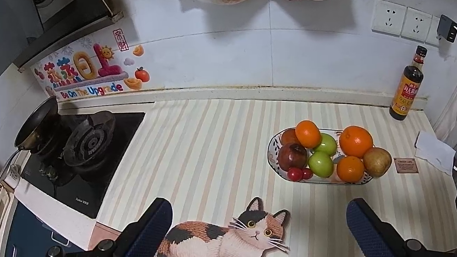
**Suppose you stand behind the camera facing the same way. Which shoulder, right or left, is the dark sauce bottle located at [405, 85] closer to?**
right

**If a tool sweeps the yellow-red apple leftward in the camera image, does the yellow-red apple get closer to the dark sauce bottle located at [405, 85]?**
no

